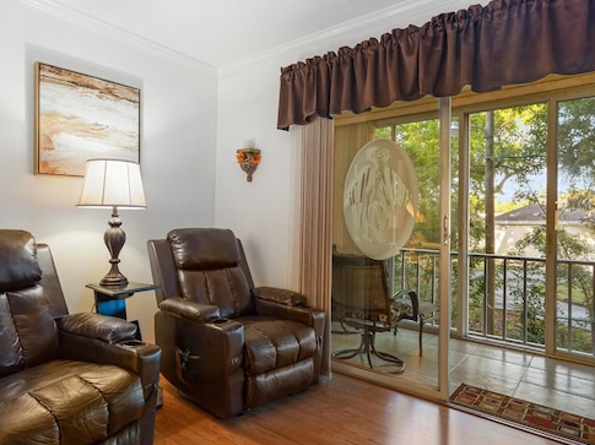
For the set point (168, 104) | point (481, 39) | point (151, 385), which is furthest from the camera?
point (168, 104)

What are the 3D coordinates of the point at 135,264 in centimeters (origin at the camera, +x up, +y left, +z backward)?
(-34, 133, -321)

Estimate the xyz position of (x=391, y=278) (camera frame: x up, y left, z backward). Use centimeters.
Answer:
(-42, -71, -307)

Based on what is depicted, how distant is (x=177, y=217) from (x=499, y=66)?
269cm

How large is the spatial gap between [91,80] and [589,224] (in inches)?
166

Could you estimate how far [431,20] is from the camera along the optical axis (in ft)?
8.22

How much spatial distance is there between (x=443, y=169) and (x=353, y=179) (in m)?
0.69

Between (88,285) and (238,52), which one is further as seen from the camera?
(238,52)

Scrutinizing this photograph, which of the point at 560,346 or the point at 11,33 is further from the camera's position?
the point at 560,346

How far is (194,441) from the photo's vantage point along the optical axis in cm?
212

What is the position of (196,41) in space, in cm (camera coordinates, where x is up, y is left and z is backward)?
(152, 84, -323)

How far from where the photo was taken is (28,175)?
2.54 metres

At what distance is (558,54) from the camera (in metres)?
2.12

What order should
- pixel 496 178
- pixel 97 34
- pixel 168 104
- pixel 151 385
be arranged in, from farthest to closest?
pixel 496 178 > pixel 168 104 > pixel 97 34 > pixel 151 385

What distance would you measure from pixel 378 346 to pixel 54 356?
226cm

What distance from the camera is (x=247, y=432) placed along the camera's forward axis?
223 centimetres

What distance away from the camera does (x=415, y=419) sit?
7.99ft

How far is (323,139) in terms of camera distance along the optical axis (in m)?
3.07

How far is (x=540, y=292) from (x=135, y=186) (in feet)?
12.2

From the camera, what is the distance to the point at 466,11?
236 cm

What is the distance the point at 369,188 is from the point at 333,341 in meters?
1.26

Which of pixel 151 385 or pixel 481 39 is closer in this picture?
pixel 151 385

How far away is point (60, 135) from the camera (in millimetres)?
2661
